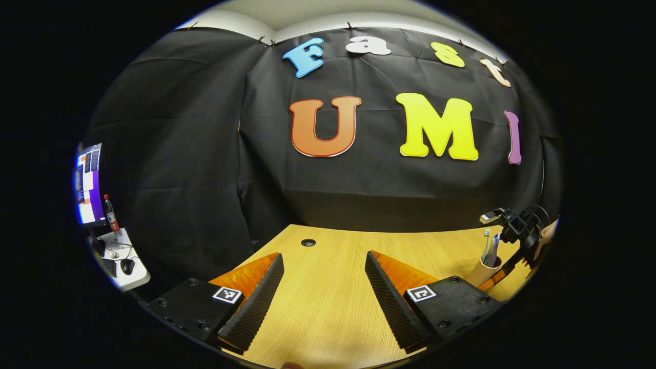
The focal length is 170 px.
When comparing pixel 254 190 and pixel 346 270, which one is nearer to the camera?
pixel 346 270

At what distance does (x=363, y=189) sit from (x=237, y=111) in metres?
0.73

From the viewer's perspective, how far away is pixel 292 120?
65.4cm

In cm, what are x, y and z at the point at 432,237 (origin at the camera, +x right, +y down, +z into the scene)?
(43.9, 23.0, 54.9)

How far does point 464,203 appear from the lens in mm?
514

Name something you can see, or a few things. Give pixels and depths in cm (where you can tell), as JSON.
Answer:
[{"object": "desktop", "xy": [308, 242], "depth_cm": 55.6}, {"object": "cup", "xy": [481, 273]}, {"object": "small white table", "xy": [120, 259]}]

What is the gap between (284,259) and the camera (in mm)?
440

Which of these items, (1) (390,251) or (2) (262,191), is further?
(2) (262,191)

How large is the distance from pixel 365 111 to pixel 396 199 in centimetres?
41.0

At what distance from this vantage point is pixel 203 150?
1.816ft

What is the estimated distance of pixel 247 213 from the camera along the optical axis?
727mm

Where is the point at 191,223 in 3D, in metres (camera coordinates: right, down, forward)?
(-0.598, 0.179, 0.529)

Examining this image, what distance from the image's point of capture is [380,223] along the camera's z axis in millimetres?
635

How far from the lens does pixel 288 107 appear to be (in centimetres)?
65.5

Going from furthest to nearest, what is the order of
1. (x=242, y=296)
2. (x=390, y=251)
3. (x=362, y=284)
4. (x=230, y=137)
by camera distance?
(x=230, y=137) → (x=390, y=251) → (x=362, y=284) → (x=242, y=296)

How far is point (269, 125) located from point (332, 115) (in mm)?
280

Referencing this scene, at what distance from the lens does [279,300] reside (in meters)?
0.27

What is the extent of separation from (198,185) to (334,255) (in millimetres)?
641
